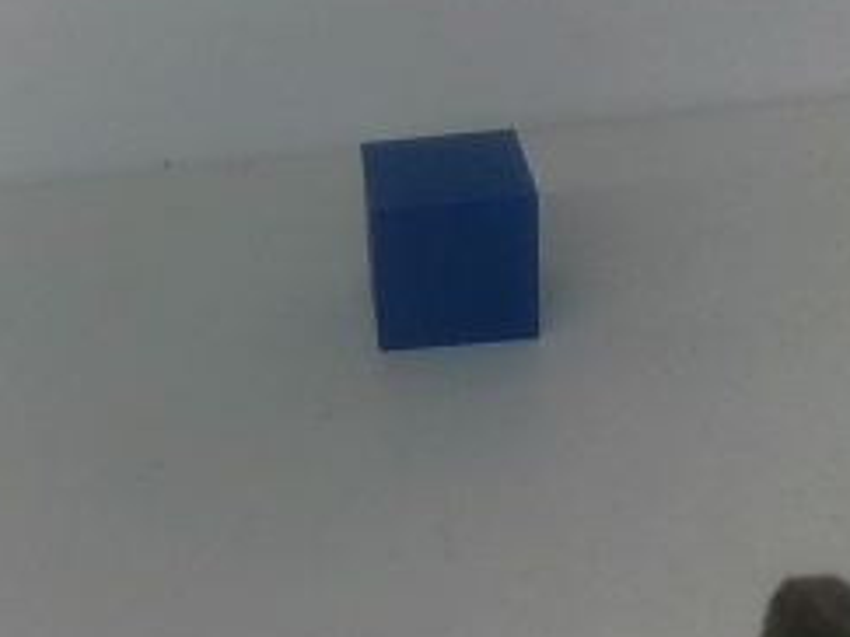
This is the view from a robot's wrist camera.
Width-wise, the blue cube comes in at 0.051 m.
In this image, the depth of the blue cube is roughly 0.494 m.
